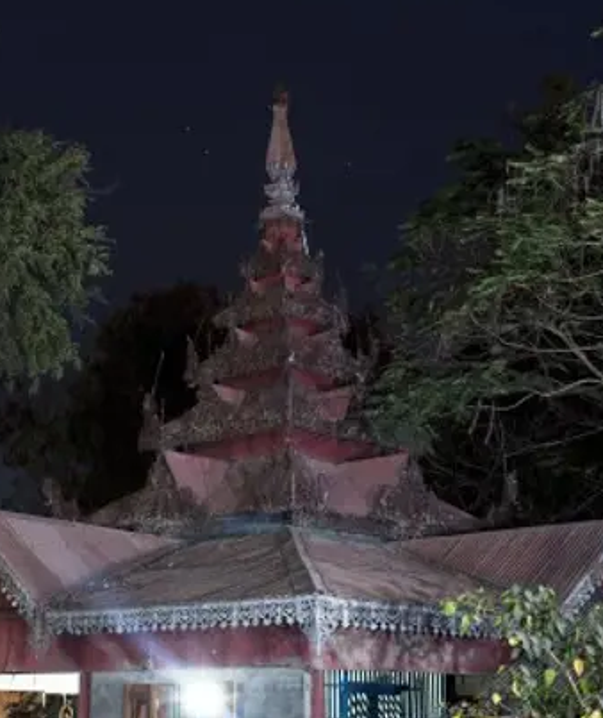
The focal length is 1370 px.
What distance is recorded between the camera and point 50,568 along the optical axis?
15.8m

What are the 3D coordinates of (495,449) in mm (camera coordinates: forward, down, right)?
(27691, 1812, 3874)

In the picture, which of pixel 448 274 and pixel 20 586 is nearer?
pixel 20 586

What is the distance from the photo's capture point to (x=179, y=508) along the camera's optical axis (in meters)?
20.0

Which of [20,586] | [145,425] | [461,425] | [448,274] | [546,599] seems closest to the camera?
[546,599]

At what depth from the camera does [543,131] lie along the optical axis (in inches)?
838

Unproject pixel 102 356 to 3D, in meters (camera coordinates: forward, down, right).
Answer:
(36.53, -0.07, -5.32)

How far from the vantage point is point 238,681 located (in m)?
14.3

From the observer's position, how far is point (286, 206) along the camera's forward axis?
23.8 m

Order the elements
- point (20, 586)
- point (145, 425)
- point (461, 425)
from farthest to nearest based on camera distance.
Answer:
1. point (461, 425)
2. point (145, 425)
3. point (20, 586)

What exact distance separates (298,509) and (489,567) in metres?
2.82

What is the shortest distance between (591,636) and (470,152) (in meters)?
11.1

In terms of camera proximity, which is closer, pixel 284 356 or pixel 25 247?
pixel 25 247

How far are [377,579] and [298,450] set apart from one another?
5.71m

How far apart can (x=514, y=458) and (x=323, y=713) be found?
15.0m

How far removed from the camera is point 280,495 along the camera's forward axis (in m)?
18.8

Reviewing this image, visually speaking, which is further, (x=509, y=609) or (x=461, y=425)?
(x=461, y=425)

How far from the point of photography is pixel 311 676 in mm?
13798

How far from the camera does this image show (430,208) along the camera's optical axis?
2110 cm

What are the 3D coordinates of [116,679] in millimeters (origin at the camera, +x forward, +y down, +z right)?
(15063, 3560, -2050)

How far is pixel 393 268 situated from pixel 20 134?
7516 millimetres

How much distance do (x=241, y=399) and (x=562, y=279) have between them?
816cm

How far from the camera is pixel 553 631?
37.4 ft
